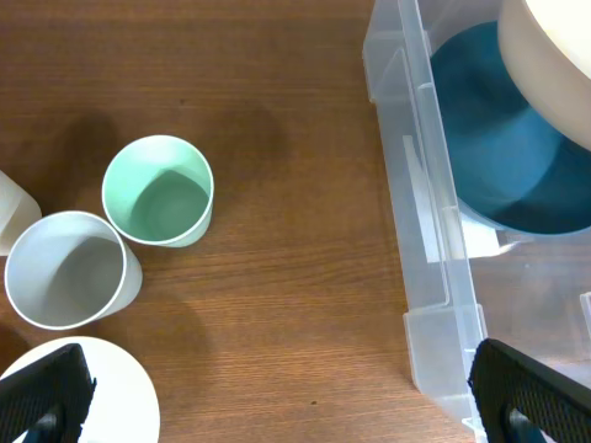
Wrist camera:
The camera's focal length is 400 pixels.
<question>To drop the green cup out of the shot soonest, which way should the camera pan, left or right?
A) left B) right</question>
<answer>B</answer>
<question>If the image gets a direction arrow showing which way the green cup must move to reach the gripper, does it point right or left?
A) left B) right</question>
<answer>B</answer>
